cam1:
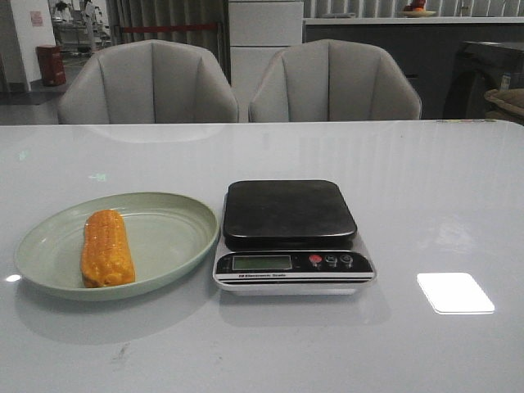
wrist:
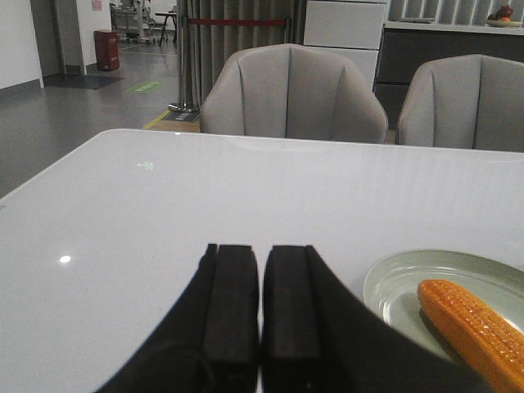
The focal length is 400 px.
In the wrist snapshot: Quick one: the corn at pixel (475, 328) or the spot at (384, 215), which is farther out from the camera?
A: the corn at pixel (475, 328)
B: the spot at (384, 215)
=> B
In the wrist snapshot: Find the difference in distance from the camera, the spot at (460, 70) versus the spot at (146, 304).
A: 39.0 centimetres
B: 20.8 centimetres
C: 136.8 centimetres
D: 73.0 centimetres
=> D
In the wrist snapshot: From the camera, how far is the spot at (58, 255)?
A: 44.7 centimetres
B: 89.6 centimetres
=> A
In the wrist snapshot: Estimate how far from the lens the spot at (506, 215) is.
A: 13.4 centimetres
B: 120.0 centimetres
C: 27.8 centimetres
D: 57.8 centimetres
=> D
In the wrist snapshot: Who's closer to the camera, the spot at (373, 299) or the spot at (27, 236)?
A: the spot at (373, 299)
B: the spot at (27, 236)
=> A
